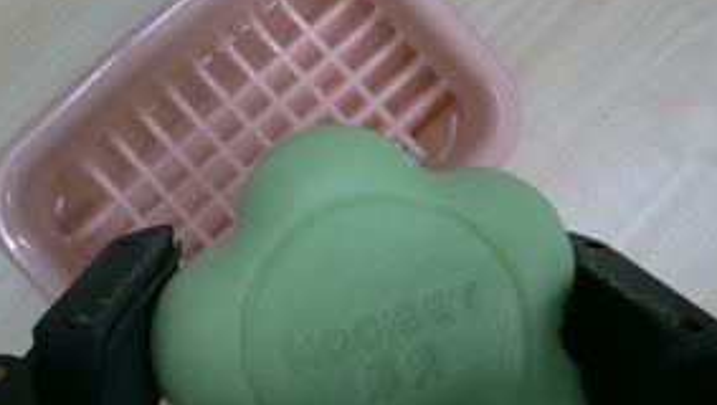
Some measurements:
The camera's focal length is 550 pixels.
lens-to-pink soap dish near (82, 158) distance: 14.0 centimetres
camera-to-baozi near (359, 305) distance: not visible
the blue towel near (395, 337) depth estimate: not found
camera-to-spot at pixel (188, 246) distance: 15.0 centimetres
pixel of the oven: not in this picture
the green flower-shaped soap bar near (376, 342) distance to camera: 7.3 centimetres
